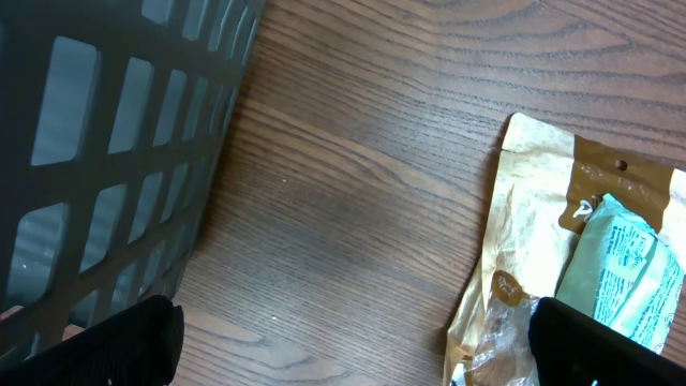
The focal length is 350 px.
Q1. Which half of the photo could be discarded by mistake without losing the part of the tan snack bag at 561,169, right or left?
A1. left

Q2. If a pan meant to centre the teal packet at 623,279 went the wrong way, which edge of the view would the teal packet at 623,279 drift toward, right or left?
A2. right

